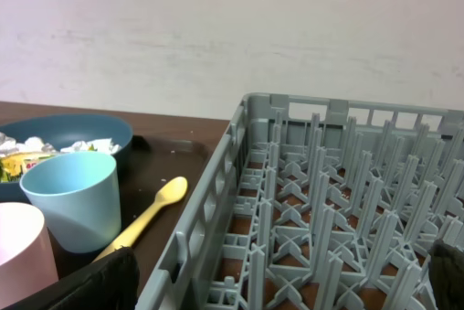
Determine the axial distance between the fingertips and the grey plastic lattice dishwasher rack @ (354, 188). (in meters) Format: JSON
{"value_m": 0.25}
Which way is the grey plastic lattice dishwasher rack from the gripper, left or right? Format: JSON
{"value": "right"}
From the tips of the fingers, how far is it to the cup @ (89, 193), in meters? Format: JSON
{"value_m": 0.24}
